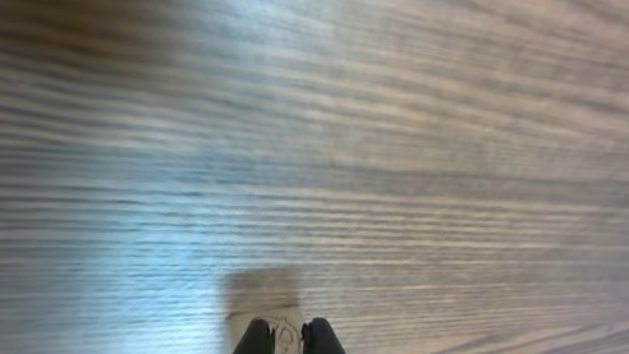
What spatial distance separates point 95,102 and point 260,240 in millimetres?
72

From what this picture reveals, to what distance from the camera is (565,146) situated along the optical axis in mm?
183

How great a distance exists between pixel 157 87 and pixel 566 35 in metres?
0.145

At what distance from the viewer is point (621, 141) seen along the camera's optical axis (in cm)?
19.3

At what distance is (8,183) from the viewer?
0.115 metres

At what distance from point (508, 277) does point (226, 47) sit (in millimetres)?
173

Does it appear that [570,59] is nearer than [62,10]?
No

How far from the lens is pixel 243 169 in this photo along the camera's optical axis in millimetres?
138

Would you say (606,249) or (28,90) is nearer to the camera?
(28,90)

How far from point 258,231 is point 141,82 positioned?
0.065 meters

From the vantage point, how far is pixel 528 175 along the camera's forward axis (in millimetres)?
184

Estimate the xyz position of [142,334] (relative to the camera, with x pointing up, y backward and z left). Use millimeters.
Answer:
(-61, -152, 66)

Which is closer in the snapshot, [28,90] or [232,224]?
[28,90]

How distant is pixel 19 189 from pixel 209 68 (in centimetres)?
6.7

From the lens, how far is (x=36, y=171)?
0.116 meters

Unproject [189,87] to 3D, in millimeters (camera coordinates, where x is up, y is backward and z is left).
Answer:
(26, -122, 37)

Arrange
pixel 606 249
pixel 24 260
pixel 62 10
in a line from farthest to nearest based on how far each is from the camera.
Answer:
pixel 606 249, pixel 24 260, pixel 62 10

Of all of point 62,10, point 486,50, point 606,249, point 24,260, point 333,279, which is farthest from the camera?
point 606,249

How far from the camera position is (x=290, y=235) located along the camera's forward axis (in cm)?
15.6

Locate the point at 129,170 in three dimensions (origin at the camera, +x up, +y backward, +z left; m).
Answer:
(0.002, -0.126, 0.058)

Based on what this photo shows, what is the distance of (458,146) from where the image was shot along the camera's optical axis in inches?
6.47

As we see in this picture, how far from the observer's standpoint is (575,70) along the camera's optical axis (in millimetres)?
168

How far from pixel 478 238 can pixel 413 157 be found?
59 mm
